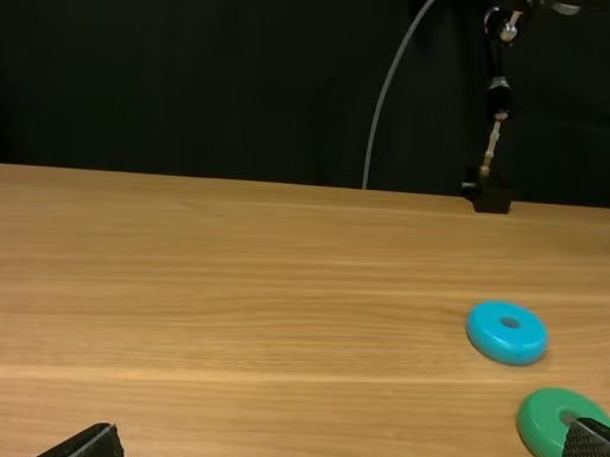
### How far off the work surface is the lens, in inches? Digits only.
8.8

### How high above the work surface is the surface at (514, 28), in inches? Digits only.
8.2

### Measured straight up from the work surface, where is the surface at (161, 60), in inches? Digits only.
4.6

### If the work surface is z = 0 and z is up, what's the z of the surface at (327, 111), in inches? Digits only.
2.9

